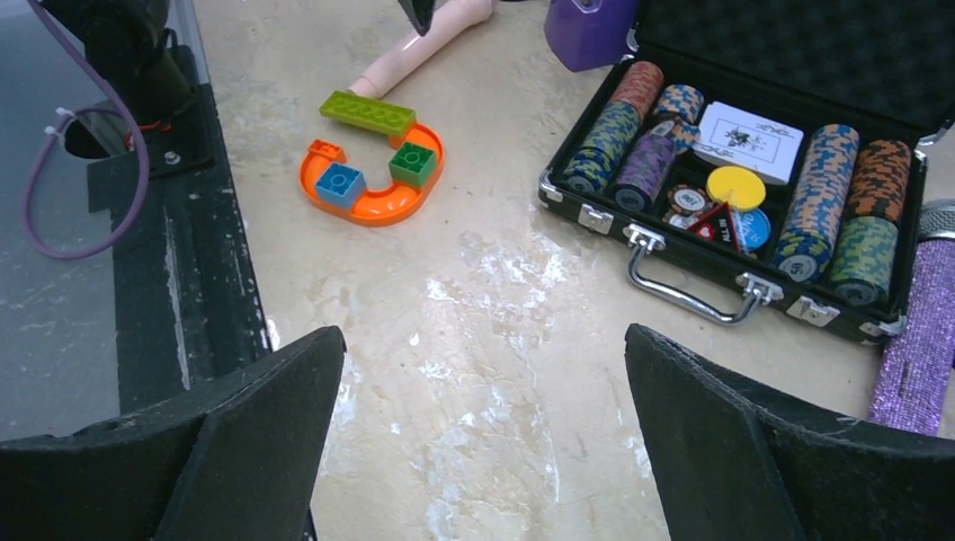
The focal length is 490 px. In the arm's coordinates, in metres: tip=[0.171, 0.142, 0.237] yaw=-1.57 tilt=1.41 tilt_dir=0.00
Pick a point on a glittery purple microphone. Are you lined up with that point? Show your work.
Glittery purple microphone: at (920, 352)
Spot straight below the gripper: (490, 500)
Gap right in the picture: about 0.309 m
Gap up in the picture: about 0.087 m
Picture right, in the arm's axes = (cos(yaw), sin(yaw)) = (cos(-1.57), sin(-1.57)) = (0.001, -1.000)
Picture up, in the arm's axes = (-sin(yaw), cos(yaw)) = (1.000, 0.001)
Move = gap right * picture right + gap up * picture up = 0.309 * (0.001, -1.000) + 0.087 * (1.000, 0.001) = (0.087, -0.309) m
Target = tip + move = (0.171, 0.142) + (0.087, -0.309) = (0.258, -0.167) m
Distance to move = sqrt(0.087^2 + (-0.309)^2) = 0.321 m
Lined up (within 0.02 m)? 0.321 >= 0.02, so no
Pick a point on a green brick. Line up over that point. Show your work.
Green brick: at (389, 118)
Spot straight below the gripper: (490, 500)
Gap right in the picture: about -0.097 m
Gap up in the picture: about 0.338 m
Picture right, in the arm's axes = (cos(yaw), sin(yaw)) = (cos(-1.57), sin(-1.57)) = (0.001, -1.000)
Picture up, in the arm's axes = (-sin(yaw), cos(yaw)) = (1.000, 0.001)
Move = gap right * picture right + gap up * picture up = -0.097 * (0.001, -1.000) + 0.338 * (1.000, 0.001) = (0.338, 0.097) m
Target = tip + move = (0.171, 0.142) + (0.338, 0.097) = (0.509, 0.239) m
Distance to move = sqrt(0.338^2 + 0.097^2) = 0.352 m
Already lined up (within 0.02 m)? 0.352 >= 0.02, so no
